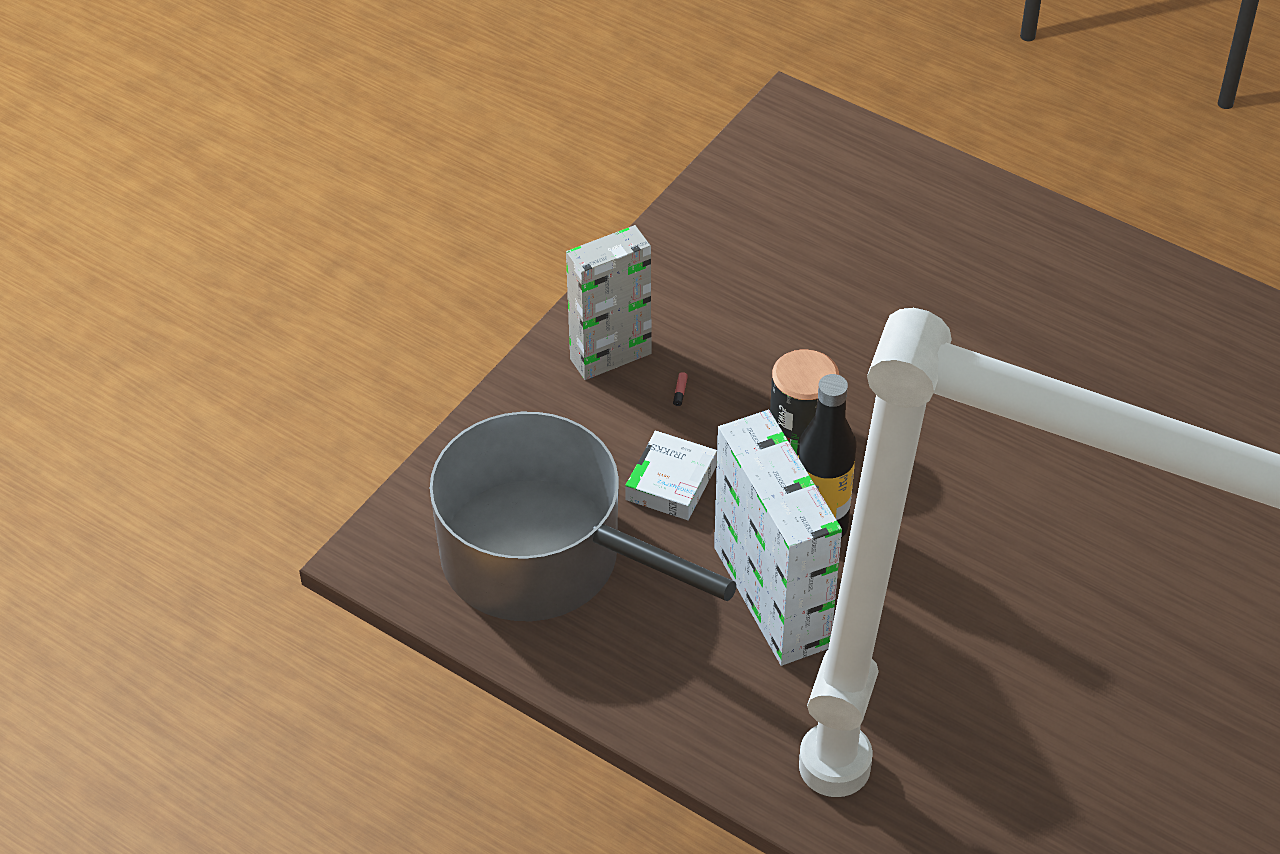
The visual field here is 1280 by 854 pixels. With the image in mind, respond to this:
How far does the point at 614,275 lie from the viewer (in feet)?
8.792

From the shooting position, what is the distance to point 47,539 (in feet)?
11.972

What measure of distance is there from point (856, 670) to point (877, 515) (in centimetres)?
24.2

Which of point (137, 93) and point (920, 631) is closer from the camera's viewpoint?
point (920, 631)

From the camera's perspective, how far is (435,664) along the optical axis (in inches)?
137.67

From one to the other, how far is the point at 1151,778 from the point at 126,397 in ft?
6.490

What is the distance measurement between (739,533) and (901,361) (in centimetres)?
63.1

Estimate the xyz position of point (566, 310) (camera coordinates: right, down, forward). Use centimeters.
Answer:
(-8.8, -13.9, 285.8)

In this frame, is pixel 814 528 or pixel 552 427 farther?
pixel 552 427

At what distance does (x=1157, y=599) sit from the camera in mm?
2579

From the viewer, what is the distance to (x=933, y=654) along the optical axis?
2.534 m

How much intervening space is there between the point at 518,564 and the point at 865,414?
49.3 cm

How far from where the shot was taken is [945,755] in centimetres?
245.3

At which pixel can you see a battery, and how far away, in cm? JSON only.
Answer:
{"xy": [680, 389], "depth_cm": 276.3}

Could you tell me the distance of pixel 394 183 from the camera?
4149 mm

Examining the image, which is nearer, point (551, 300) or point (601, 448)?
point (601, 448)

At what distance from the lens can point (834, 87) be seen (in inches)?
169.42

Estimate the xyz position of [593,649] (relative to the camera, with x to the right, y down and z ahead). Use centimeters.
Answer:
(-4.9, 23.5, 254.0)
